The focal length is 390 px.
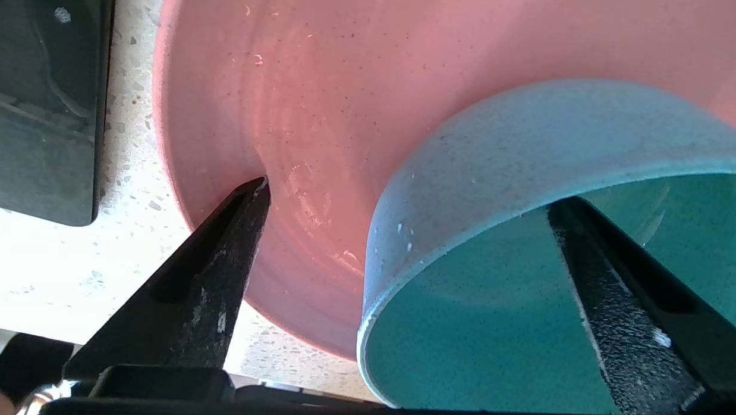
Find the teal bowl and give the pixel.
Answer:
[527,146]

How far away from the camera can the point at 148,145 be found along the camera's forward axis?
13.7 centimetres

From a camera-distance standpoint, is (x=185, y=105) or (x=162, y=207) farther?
(x=162, y=207)

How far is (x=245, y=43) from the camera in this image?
105mm

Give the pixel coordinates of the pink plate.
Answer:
[348,81]

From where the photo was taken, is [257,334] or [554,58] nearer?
[554,58]

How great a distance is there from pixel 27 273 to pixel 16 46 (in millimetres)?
115

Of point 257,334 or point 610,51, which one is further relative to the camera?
point 257,334

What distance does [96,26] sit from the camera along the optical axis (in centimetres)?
10.8

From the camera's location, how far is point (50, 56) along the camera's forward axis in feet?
0.375

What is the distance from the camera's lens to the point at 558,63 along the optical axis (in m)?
0.112

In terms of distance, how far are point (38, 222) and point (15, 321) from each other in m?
0.081

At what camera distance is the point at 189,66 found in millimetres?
104

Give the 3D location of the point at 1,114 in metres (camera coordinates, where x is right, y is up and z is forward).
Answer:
(-0.118, 0.030, 0.126)

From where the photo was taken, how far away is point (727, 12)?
103mm

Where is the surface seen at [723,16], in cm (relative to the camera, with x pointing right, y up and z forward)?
(9.7, 5.2, 10.3)

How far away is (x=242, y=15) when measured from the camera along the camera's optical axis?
0.100 m

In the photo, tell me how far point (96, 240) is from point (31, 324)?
83mm

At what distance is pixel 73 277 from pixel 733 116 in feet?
0.882
